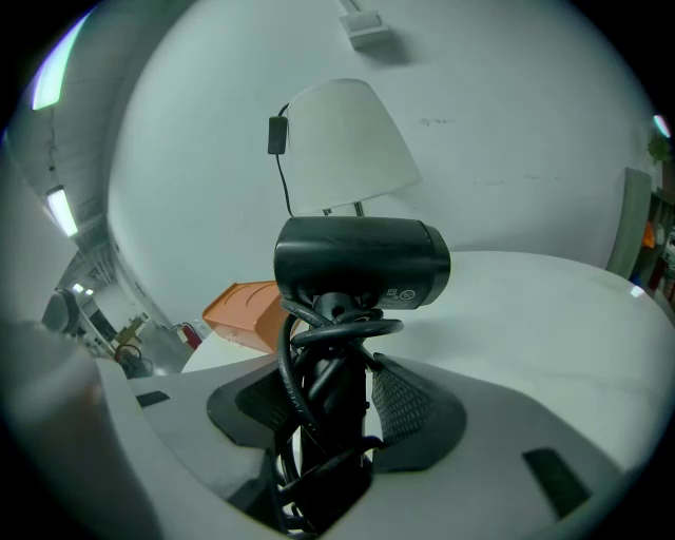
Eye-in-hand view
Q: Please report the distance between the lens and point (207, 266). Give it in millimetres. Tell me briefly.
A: I'd estimate 639 mm.
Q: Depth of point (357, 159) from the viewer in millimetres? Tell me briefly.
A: 161 mm or so.
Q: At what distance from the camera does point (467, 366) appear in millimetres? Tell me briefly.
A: It's about 149 mm away.
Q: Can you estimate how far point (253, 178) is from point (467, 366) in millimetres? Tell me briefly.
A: About 607 mm apart.
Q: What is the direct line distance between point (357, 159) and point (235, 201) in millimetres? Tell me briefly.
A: Close to 457 mm.
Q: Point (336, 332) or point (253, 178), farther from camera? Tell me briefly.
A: That's point (253, 178).
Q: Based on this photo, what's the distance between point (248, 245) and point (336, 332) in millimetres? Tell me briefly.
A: Straight line: 550 mm.
